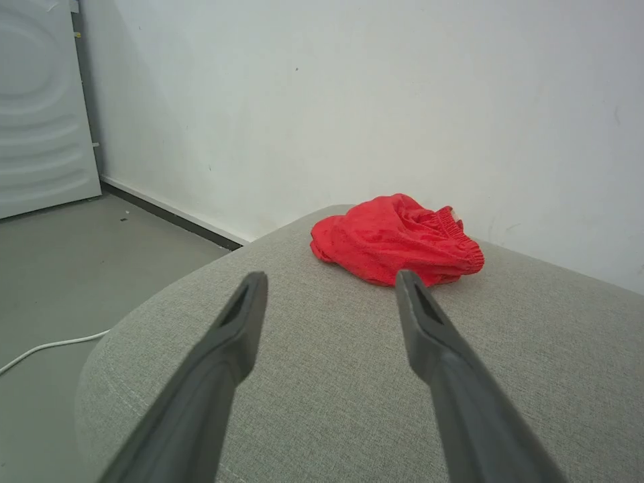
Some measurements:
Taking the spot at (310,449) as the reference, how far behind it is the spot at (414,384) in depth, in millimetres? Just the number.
36
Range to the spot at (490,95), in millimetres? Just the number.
578
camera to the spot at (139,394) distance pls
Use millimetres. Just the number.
270
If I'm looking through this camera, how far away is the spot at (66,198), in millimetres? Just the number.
1389
